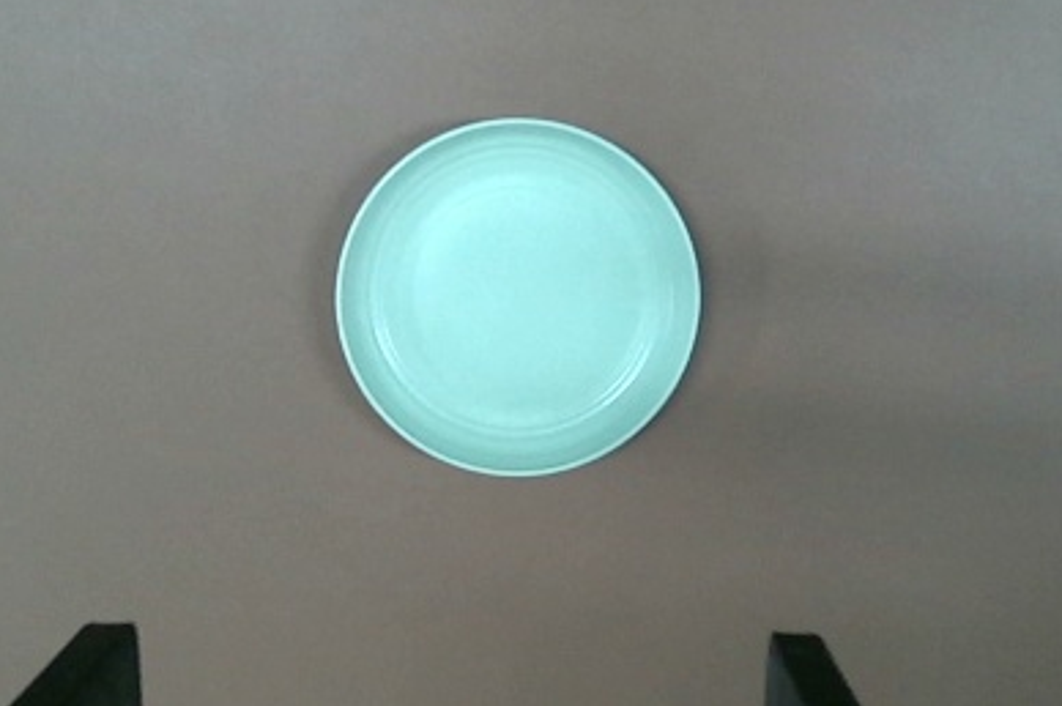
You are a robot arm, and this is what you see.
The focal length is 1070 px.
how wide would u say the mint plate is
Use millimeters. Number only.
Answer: 200
